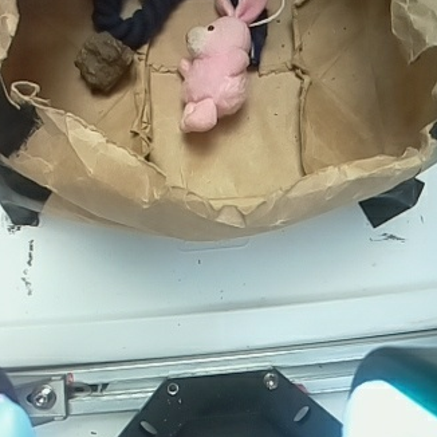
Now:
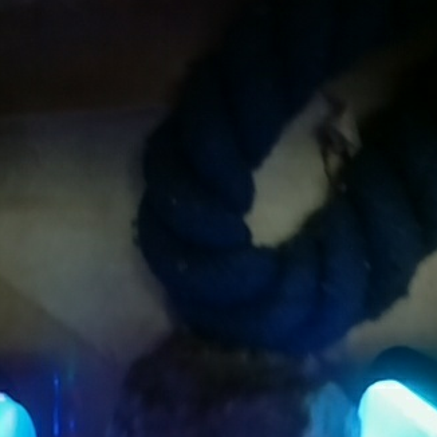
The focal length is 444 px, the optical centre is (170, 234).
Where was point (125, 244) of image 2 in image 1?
[88, 23]
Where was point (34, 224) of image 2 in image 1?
[67, 18]
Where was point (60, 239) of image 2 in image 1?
[73, 22]
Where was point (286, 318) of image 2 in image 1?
[121, 30]
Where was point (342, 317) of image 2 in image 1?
[135, 31]
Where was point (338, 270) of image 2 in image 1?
[134, 20]
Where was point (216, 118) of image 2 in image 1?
out of view
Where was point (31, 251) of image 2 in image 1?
[65, 25]
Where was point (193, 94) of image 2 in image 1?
out of view
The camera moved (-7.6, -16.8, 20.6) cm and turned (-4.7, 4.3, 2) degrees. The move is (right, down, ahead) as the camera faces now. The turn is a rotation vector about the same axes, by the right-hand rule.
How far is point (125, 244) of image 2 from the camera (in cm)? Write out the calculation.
Match in image 1: (88, 23)
Lens distortion: small
With the camera's turn undone = (88, 23) rotated by (4.7, -4.3, -2) degrees = (40, -24)
Disparity in y = -24 - 244 = -268 px
Pixels from centre = -24 - 234 = -258 px
Depth = (focal length * move down - pixels from centre * move ahead) / disparity = (444 * (-16.8) - (-258) * 20.6) / (-268) = (-7459.2 - (-5314.8)) / (-268) = -2144.4 / (-268) = 8.0 cm
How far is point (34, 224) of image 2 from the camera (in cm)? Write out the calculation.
Match in image 1: (67, 18)
Lens distortion: small
With the camera's turn undone = (67, 18) rotated by (4.7, -4.3, -2) degrees = (17, -30)
Disparity in y = -30 - 224 = -254 px
Pixels from centre = -30 - 234 = -264 px
Depth = (focal length * move down - pixels from centre * move ahead) / disparity = (444 * (-16.8) - (-264) * 20.6) / (-254) = (-7459.2 - (-5438.4)) / (-254) = -2020.8 / (-254) = 8.0 cm
